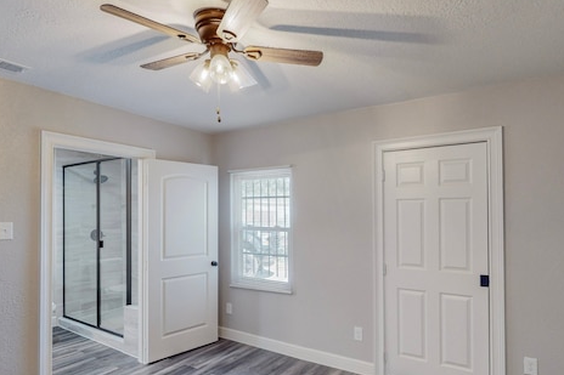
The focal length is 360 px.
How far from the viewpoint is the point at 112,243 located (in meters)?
4.42

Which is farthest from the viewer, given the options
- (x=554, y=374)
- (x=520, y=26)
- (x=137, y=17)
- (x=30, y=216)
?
(x=30, y=216)

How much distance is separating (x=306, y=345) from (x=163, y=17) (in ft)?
9.81

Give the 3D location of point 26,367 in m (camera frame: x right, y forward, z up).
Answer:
(-1.84, 2.66, -1.31)

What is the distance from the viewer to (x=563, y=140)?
232 cm

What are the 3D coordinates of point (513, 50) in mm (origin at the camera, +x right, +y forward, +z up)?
(1359, 2052, 799)

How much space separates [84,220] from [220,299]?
2078 mm

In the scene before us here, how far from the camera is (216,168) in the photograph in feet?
13.6

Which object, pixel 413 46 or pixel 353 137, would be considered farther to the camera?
pixel 353 137

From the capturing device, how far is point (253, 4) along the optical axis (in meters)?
1.39

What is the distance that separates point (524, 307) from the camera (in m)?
2.38

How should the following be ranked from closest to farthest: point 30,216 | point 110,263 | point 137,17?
point 137,17
point 30,216
point 110,263

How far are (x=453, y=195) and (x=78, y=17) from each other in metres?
2.64

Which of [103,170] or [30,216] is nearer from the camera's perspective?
[30,216]

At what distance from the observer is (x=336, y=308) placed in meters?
3.28

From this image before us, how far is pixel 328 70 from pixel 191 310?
277 cm

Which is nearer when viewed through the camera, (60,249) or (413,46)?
(413,46)

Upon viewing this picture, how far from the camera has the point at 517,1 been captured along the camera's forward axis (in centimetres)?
159

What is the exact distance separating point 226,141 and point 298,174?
1096 mm

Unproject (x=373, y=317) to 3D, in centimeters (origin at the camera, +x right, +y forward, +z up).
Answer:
(82, 305, -116)

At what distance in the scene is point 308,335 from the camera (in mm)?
3440

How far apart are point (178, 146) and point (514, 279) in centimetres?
336

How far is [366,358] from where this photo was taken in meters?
3.07
